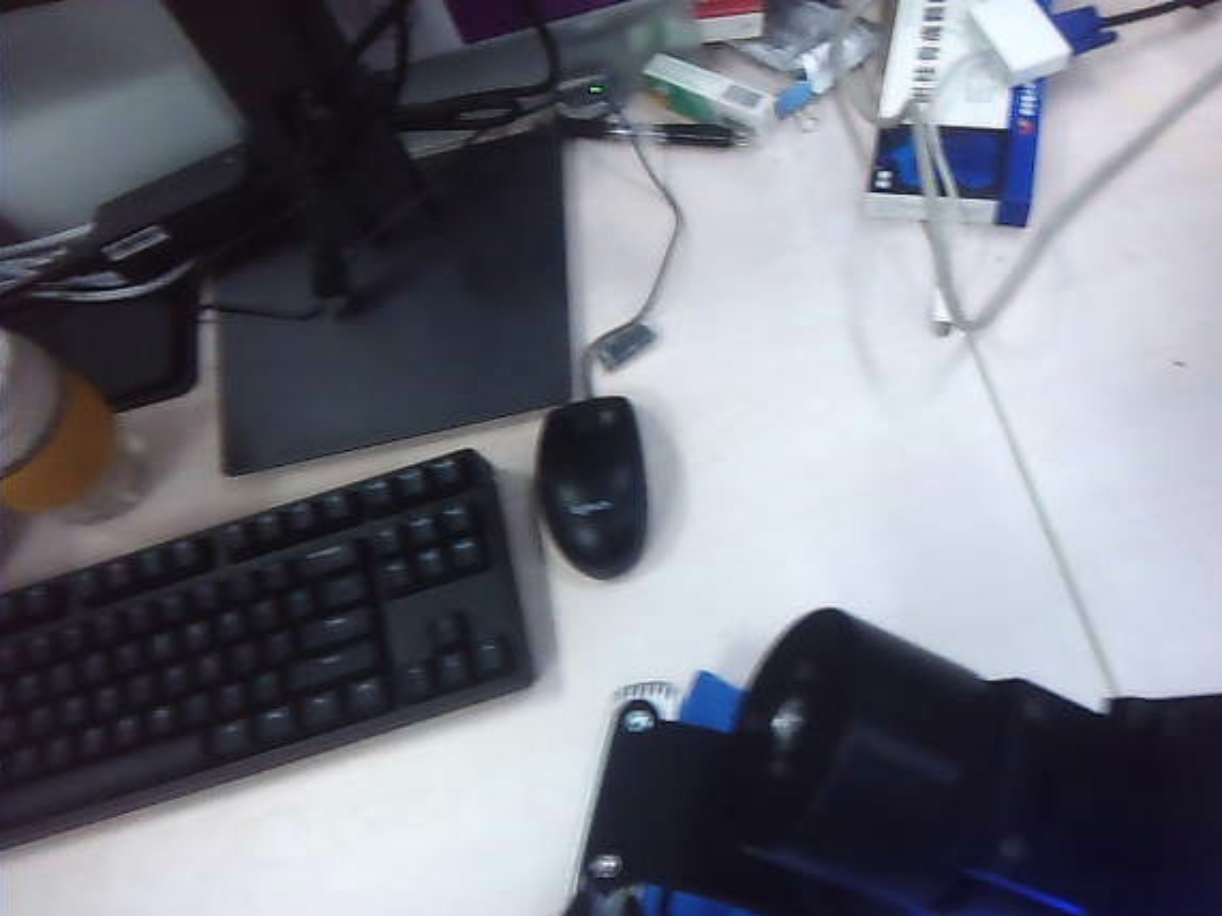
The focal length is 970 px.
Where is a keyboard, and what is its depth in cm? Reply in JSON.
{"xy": [234, 645], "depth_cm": 51.9}
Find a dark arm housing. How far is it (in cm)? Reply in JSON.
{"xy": [1002, 814], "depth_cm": 20.4}
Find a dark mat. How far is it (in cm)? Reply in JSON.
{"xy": [403, 300], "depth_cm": 62.6}
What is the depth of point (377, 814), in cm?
50.5
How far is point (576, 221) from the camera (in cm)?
64.4
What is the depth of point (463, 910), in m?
0.479
